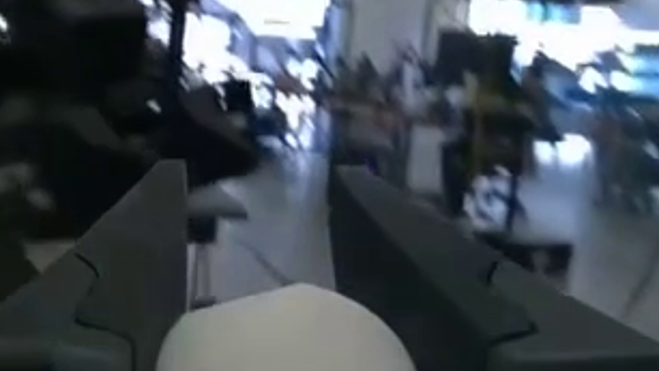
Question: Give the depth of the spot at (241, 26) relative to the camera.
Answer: about 554.0 centimetres

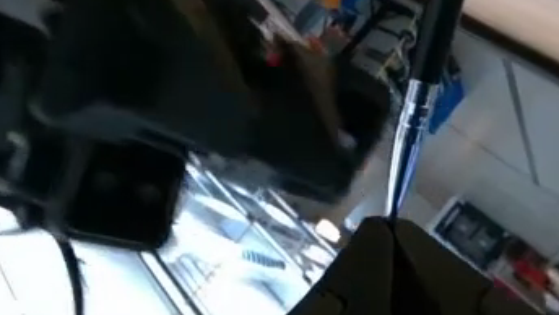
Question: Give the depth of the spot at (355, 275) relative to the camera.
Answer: about 7.7 centimetres

